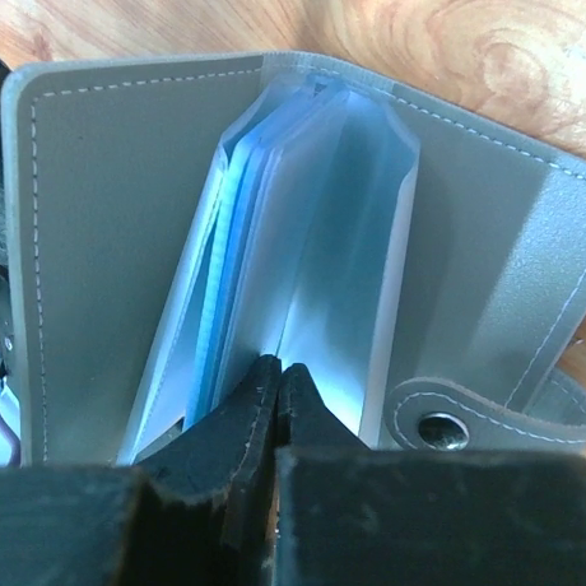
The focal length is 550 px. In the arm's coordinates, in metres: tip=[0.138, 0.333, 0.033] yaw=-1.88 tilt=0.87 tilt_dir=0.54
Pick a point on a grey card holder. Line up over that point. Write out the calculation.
Grey card holder: pixel (529, 215)
Where the gripper would land: (322, 349)
Gap right in the image ≈ 0.055 m
Gap up in the image ≈ 0.046 m
Image right, in the arm's axes = (cos(yaw), sin(yaw)) = (cos(-1.88), sin(-1.88)) = (-0.304, -0.953)
Image up, in the arm's axes = (-sin(yaw), cos(yaw)) = (0.953, -0.304)
Move = gap right · image right + gap up · image up = 0.055 · (-0.304, -0.953) + 0.046 · (0.953, -0.304) = (0.027, -0.066) m
Target = tip + move = (0.138, 0.333) + (0.027, -0.066) = (0.165, 0.267) m
Length of the move = √(0.027² + (-0.066)²) = 0.071 m
Lined up already (within 0.02 m)? 0.071 ≥ 0.02, so no
